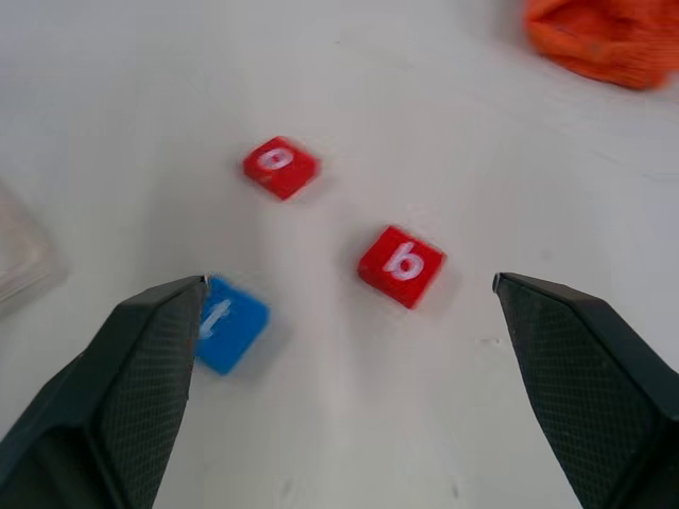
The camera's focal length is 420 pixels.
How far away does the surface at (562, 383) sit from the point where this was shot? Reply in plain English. Along the camera's viewing axis, the surface at (562, 383) is 75 mm out.
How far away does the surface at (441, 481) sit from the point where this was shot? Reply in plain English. Along the camera's viewing axis, the surface at (441, 481) is 140 mm out.
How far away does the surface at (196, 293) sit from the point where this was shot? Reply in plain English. Along the camera's viewing axis, the surface at (196, 293) is 96 mm out.
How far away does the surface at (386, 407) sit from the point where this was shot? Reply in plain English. Along the camera's viewing axis, the surface at (386, 407) is 157 mm out.
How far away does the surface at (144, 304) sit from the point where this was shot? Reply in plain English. Along the camera's viewing axis, the surface at (144, 304) is 75 mm out.
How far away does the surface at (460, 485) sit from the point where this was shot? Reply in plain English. Along the camera's viewing axis, the surface at (460, 485) is 138 mm out.
